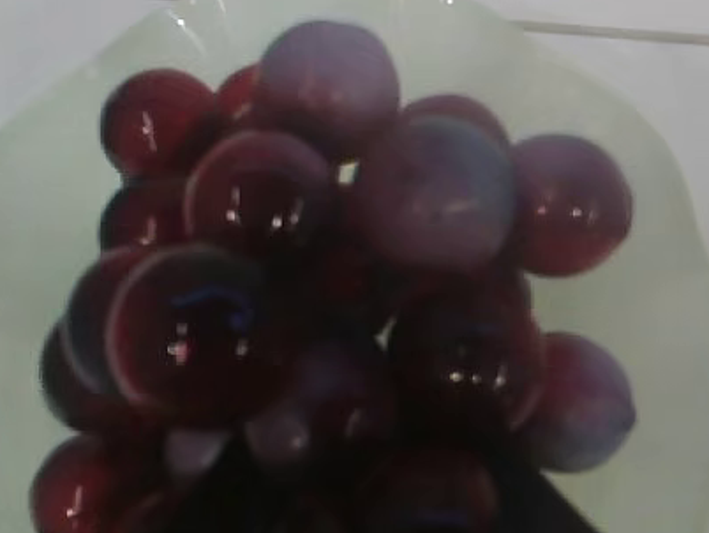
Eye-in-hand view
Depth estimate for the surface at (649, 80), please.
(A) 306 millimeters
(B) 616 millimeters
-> (A)
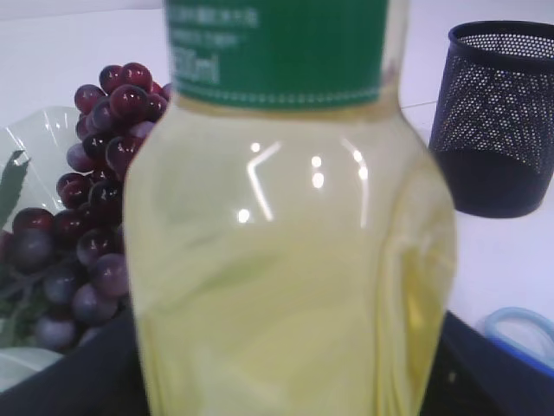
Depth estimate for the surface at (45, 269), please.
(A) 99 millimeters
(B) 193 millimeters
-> (B)
